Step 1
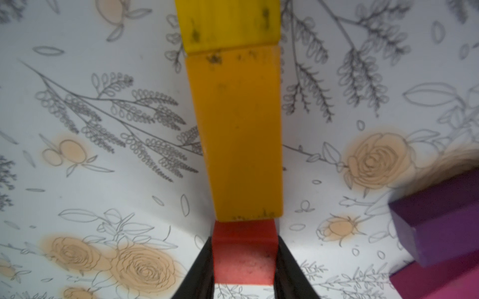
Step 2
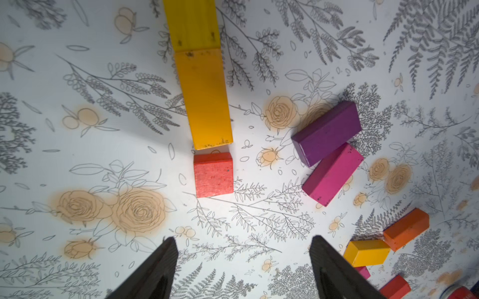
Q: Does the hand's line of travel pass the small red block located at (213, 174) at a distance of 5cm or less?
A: yes
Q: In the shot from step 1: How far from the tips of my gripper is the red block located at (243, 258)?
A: The gap is 1.6cm.
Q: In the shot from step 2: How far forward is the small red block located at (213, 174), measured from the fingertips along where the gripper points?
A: Looks like 4.6cm.
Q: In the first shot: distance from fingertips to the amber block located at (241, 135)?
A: 6.6cm away.
